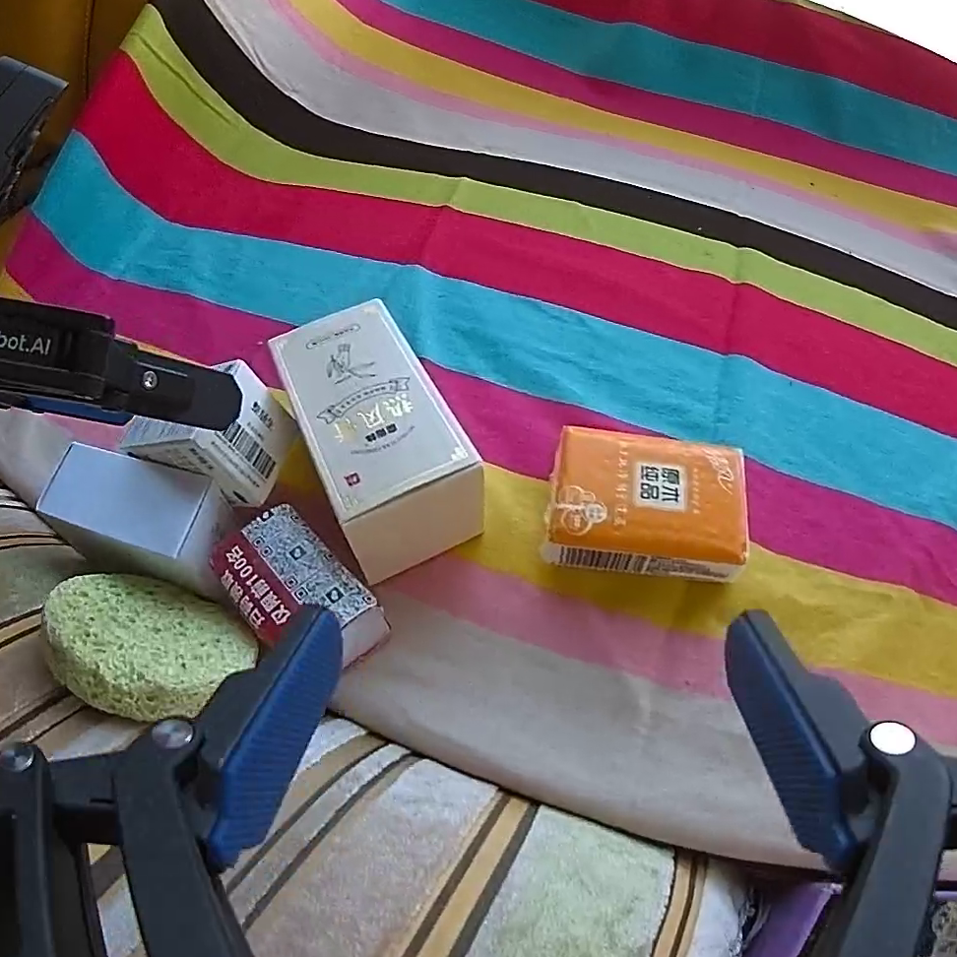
**Question:** What's the minimum gripper opening that fits around the orange pack at column 637, row 505? In m, please. Just the number.
**Answer:** 0.053

**Question:** How far does the striped cloth at column 626, row 194 lie from the point of view of this shot? In m, please. Just the number.
**Answer:** 0.396

**Question:** how big is the orange pack at column 637, row 505 lengthwise
In m, please. Just the number.
**Answer:** 0.074

